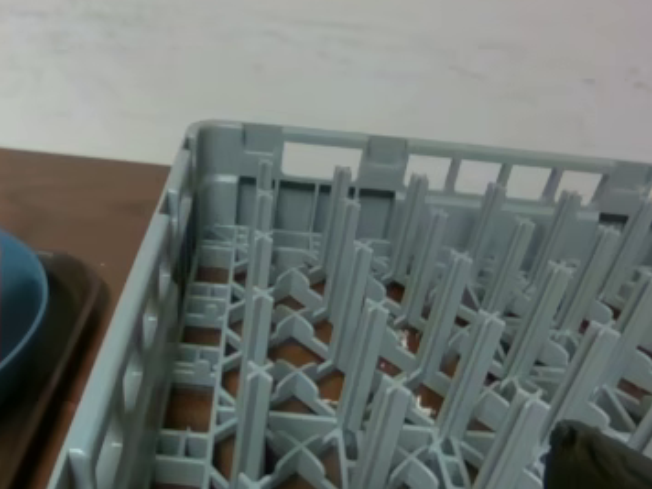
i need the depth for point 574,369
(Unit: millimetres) About 307 millimetres from the camera.
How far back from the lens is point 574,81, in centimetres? Looks like 59 centimetres.
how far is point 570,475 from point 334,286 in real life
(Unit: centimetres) 32 centimetres
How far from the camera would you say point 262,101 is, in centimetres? I'd estimate 58 centimetres.
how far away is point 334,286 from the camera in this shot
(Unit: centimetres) I'd say 40 centimetres.
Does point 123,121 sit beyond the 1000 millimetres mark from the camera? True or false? False
